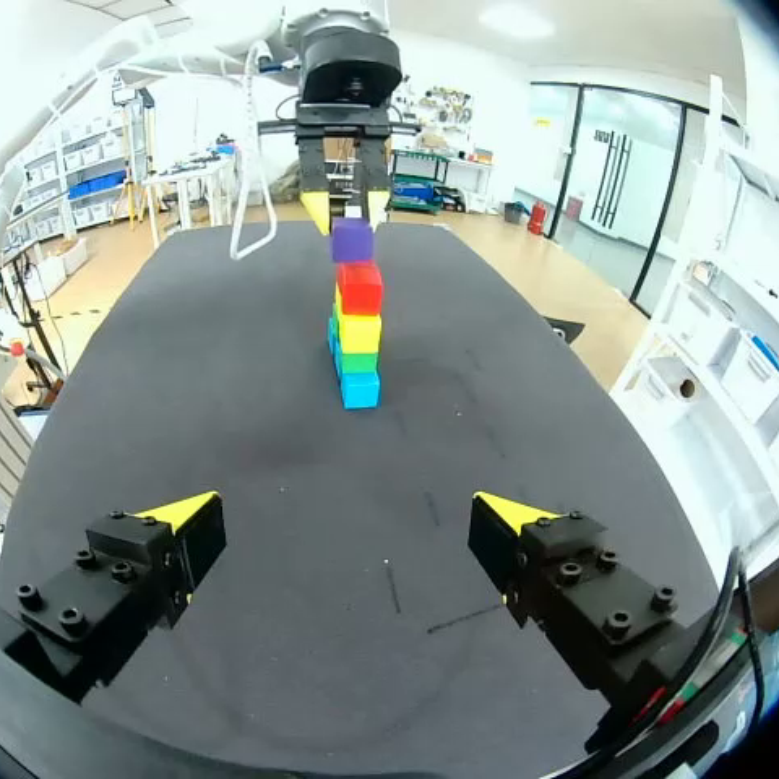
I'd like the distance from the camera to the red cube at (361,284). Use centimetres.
25.6
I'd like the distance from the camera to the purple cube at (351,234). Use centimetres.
24.3
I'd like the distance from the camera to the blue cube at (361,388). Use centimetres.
30.4
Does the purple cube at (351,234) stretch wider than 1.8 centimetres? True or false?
true
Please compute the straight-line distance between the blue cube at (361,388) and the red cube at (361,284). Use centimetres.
9.4
